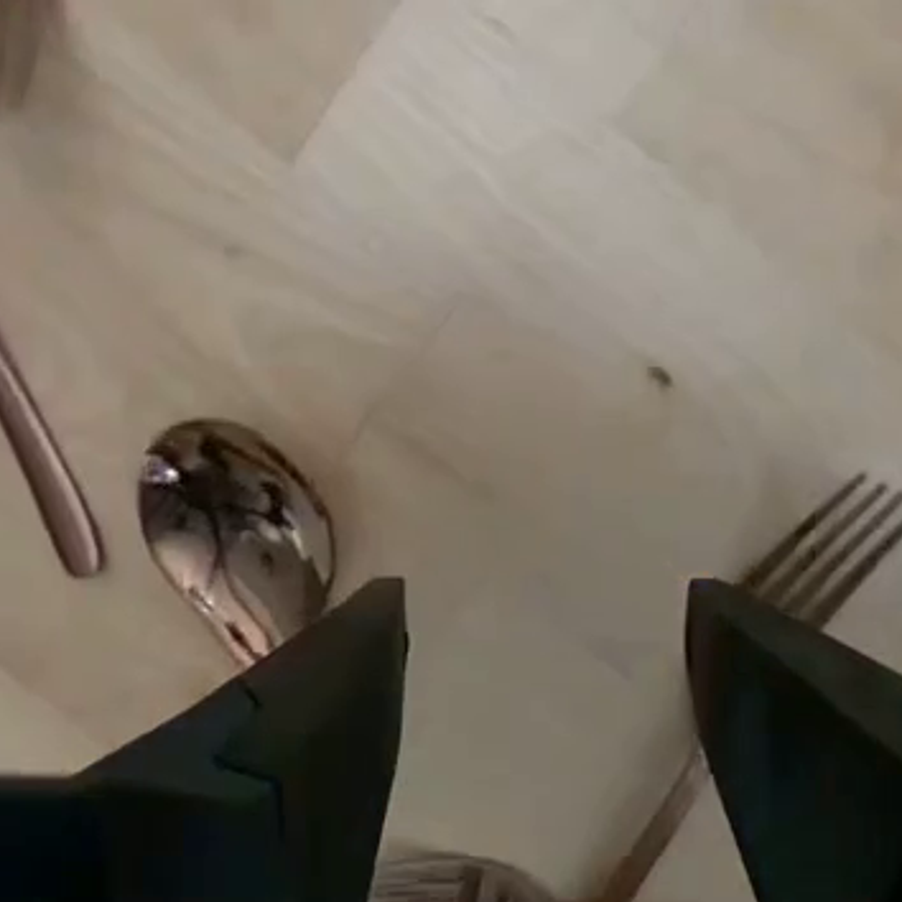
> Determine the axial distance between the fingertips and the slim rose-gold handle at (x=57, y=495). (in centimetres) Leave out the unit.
8.3
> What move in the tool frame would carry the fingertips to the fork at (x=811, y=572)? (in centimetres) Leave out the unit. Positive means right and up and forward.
[6.5, -3.3, 7.1]
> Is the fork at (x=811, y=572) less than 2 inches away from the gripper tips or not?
No.
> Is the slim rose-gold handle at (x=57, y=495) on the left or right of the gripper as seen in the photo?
left
